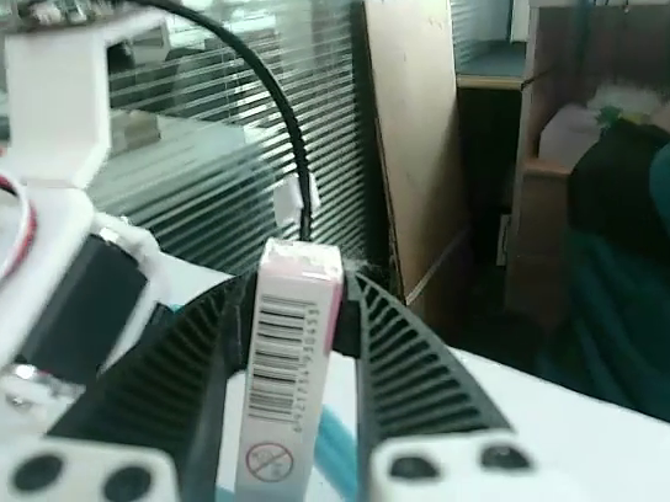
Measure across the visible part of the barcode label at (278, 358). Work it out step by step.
Physical size ≈ 1.1 cm
Endpoints: (254, 354), (301, 363)
Apparent size = √((301 − 254)² + (363 − 354)²) = 48 px
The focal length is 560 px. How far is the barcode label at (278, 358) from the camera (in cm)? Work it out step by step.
Distance from the camera = focal length × physical size / apparent size = 560 × 1.1 / 48 = 12.8 cm
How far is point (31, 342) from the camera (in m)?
0.12
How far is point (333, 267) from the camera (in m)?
0.12
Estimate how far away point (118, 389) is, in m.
0.09
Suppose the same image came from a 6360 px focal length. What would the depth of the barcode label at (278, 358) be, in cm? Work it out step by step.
Distance from the camera = focal length × physical size / apparent size = 6360 × 1.1 / 48 = 145.8 cm
